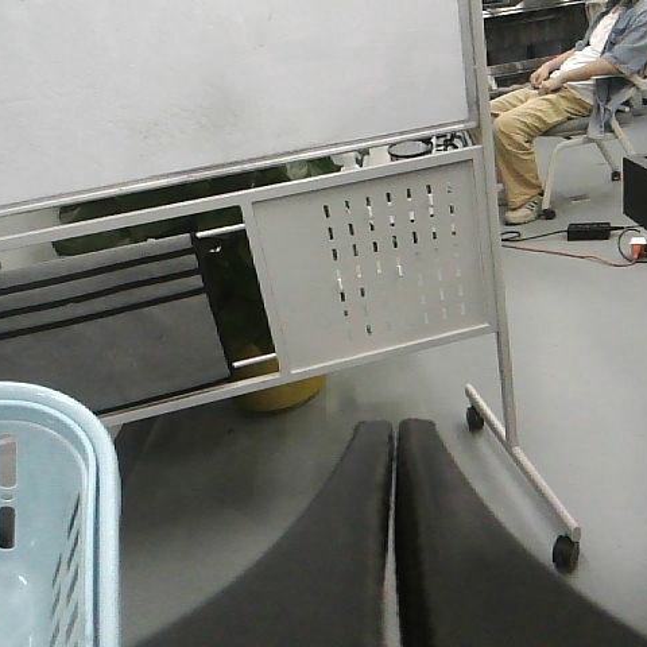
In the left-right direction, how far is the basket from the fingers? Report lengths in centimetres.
16.3 centimeters to the left

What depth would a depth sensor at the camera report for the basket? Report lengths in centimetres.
31.5 centimeters

